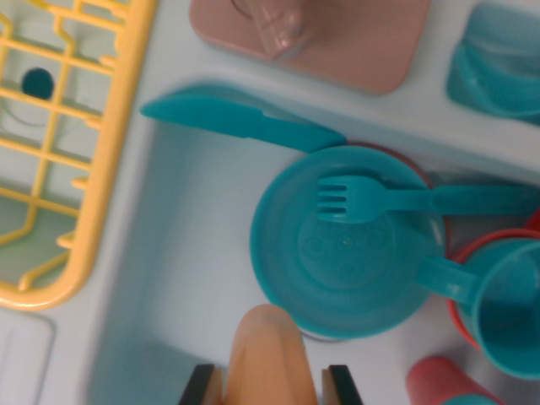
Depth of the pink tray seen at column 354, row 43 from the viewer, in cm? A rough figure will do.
19
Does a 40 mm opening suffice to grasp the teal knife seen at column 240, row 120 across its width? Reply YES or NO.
YES
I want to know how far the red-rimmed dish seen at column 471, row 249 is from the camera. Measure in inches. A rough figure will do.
9
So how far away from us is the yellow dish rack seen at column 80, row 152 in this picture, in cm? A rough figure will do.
27
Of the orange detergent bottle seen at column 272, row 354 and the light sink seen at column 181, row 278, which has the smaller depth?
orange detergent bottle
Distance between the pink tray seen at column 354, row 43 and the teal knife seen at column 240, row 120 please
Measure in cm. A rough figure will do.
6
